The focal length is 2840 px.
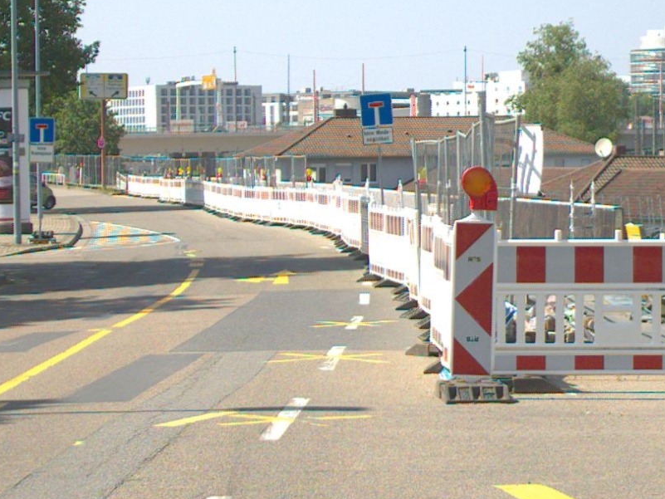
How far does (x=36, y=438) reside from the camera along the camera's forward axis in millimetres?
16530

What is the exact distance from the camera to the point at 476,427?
55.7ft

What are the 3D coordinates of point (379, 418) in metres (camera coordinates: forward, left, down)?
(17.56, -0.29, 1.03)

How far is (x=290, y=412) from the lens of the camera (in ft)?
59.1

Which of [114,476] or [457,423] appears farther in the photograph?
[457,423]

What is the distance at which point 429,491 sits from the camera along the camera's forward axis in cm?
1354

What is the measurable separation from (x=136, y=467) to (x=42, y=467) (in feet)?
1.61

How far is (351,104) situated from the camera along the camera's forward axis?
174 feet

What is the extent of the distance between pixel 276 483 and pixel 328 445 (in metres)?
1.99

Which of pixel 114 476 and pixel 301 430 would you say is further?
pixel 301 430

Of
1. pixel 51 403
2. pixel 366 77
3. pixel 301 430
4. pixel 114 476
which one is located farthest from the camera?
pixel 366 77

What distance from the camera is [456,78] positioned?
53.5 meters

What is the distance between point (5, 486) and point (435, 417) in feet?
14.4

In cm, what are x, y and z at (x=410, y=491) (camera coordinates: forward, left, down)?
(1353, -37, 114)

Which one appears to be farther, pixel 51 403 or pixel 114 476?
pixel 51 403

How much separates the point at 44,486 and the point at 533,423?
417 centimetres

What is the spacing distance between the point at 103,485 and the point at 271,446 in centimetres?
203

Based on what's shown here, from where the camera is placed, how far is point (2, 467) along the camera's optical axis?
49.0ft

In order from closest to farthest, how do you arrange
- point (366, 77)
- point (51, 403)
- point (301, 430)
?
point (301, 430) < point (51, 403) < point (366, 77)

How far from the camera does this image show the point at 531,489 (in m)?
13.5

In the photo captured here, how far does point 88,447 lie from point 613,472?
9.87 ft

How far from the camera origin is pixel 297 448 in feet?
51.2

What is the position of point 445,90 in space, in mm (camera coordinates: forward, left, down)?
(53036, -2100, -2956)
